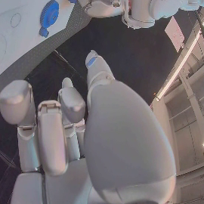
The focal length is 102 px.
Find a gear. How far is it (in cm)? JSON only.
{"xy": [48, 14], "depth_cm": 19.1}
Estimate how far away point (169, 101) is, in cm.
270.8
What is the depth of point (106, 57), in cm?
104.2
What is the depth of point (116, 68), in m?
1.08
